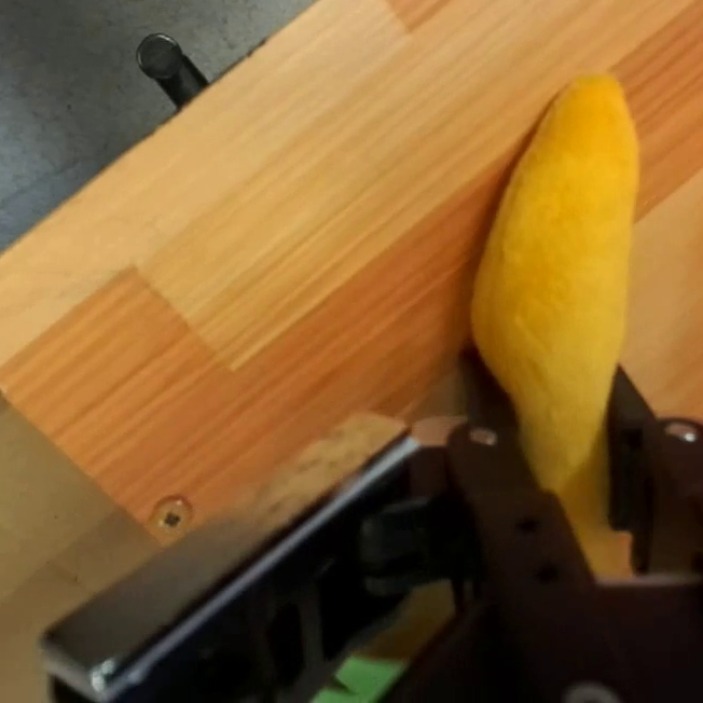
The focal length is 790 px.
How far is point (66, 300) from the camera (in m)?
0.164
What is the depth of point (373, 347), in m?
0.177
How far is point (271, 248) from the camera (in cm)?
16.8
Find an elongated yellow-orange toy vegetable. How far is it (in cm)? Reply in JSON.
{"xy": [548, 313], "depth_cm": 15.3}
